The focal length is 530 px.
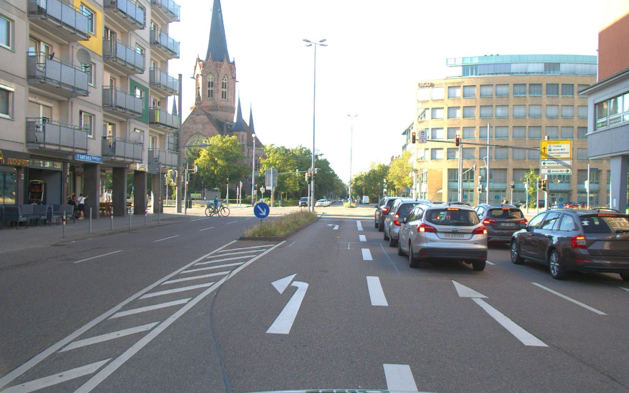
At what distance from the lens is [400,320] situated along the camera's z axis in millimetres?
6994

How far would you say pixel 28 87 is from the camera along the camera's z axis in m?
24.0

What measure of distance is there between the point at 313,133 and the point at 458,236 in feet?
114

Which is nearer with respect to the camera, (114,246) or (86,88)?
(114,246)

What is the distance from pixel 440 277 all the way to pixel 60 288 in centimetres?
725

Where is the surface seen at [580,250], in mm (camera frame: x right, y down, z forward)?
(5208, 1094, 10573)

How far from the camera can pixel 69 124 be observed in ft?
90.5

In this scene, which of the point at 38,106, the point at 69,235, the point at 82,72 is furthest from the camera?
the point at 82,72

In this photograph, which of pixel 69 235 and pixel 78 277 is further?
pixel 69 235

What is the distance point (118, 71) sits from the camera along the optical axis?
110ft

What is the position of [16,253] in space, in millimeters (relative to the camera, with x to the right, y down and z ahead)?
(-8575, 1631, 14977)

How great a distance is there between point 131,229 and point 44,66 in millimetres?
8008

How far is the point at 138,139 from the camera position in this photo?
113 feet

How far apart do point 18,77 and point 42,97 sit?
264 centimetres

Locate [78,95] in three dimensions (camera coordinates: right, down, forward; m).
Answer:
(-12.24, -4.75, 26.83)

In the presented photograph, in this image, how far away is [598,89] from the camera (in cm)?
3098

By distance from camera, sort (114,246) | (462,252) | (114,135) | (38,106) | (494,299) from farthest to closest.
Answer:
1. (114,135)
2. (38,106)
3. (114,246)
4. (462,252)
5. (494,299)

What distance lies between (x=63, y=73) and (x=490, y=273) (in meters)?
22.2

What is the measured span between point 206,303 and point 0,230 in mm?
17873

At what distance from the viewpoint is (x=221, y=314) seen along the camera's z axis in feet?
22.9

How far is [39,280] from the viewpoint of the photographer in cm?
1006

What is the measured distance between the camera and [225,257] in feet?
44.8

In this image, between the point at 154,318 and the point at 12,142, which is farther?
the point at 12,142
